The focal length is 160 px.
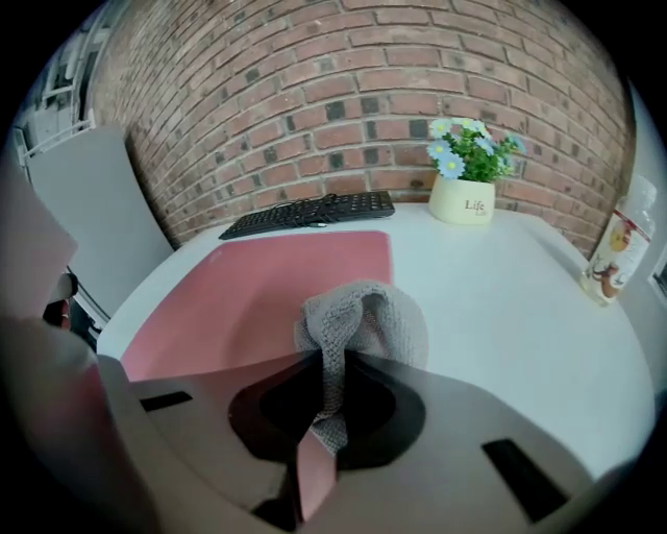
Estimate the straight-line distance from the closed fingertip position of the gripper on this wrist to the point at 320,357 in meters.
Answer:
0.016

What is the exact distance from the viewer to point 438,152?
0.552 ft

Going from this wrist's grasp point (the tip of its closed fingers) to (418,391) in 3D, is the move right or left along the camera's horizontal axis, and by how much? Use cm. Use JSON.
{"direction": "right", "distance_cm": 4.2}

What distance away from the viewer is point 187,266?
12.07 inches

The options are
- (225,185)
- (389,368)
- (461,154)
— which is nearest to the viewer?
(389,368)

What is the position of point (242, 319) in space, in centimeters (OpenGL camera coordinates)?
(-10.0, -5.2, -15.4)

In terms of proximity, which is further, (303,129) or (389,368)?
(303,129)

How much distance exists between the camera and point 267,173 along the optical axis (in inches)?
15.27

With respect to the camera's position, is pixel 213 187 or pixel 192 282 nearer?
pixel 192 282

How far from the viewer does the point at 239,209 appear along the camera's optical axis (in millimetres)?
483

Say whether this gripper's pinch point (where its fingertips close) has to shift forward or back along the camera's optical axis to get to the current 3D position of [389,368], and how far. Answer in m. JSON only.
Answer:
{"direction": "back", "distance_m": 0.033}

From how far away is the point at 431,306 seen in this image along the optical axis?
0.423ft

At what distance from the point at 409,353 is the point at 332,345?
1.88 inches

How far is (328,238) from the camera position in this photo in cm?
25.6

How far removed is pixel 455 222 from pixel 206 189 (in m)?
0.753

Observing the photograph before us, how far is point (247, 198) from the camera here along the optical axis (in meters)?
0.451

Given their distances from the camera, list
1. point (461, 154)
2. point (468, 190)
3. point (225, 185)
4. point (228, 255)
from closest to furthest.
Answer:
point (461, 154) → point (468, 190) → point (228, 255) → point (225, 185)

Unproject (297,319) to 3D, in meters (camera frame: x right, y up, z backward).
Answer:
(-0.034, -0.045, -0.144)

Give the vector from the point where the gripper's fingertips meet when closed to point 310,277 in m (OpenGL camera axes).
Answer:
(-0.021, 0.046, -0.081)

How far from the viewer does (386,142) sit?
0.938 ft

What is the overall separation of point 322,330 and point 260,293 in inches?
4.87

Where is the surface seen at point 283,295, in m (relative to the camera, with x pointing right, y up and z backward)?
(-0.056, -0.027, -0.172)

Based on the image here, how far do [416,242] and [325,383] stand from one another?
0.676 feet

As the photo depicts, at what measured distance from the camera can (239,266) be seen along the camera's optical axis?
24.3 centimetres

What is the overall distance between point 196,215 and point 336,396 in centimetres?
82.5

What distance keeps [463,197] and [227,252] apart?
46.0 centimetres
